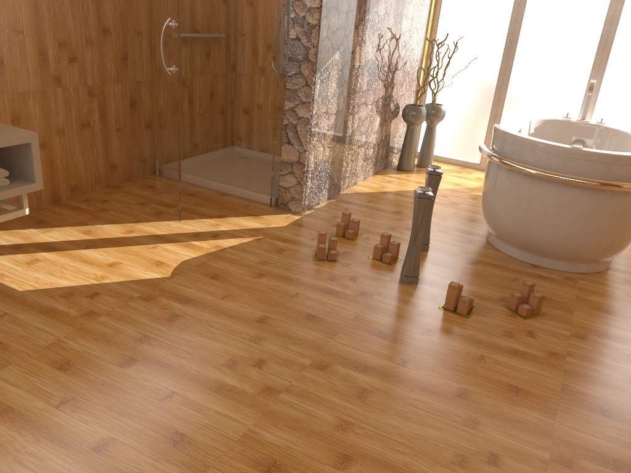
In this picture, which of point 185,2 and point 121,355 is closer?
point 121,355

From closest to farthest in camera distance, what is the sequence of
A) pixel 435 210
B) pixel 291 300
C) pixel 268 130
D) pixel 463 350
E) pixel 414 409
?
1. pixel 414 409
2. pixel 463 350
3. pixel 291 300
4. pixel 435 210
5. pixel 268 130

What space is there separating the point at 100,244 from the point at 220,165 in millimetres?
1616

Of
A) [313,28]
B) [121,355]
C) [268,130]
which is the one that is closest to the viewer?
[121,355]

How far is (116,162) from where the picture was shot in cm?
358

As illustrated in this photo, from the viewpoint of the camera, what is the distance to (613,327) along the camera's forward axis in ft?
8.05

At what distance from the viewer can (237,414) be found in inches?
67.7

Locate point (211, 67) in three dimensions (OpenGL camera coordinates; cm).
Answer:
(-80, 129, -418)

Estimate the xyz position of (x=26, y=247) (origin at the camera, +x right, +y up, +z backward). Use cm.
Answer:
(-140, -6, -266)

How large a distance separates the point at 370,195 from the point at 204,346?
7.08 feet

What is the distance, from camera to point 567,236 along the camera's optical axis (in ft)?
9.14

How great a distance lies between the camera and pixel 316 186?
344cm

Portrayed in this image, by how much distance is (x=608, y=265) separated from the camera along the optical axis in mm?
3049

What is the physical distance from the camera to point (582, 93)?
438cm

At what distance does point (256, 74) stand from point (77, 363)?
10.1ft

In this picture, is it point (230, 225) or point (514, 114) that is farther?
point (514, 114)

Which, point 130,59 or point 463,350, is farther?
point 130,59

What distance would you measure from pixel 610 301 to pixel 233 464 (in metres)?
2.07

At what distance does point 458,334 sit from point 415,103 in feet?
8.57

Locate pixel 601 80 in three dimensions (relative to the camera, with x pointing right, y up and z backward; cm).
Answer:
(223, 121, -426)

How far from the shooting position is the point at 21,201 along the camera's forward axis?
252cm

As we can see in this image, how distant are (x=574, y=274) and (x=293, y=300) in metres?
1.59

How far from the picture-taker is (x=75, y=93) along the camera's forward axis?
317 centimetres
